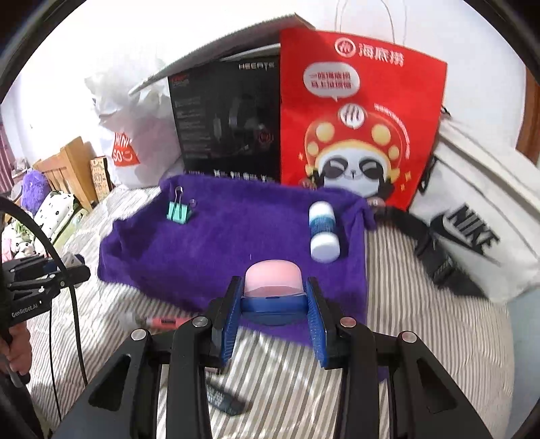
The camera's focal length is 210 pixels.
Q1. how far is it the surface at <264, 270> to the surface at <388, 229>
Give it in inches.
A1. 10.5in.

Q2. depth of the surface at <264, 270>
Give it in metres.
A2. 0.115m.

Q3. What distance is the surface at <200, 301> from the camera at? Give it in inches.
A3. 7.3in.

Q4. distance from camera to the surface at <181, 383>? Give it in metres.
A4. 0.042m.

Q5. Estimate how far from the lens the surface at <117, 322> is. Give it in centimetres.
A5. 19.2cm.

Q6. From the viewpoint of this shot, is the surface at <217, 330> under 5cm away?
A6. No.

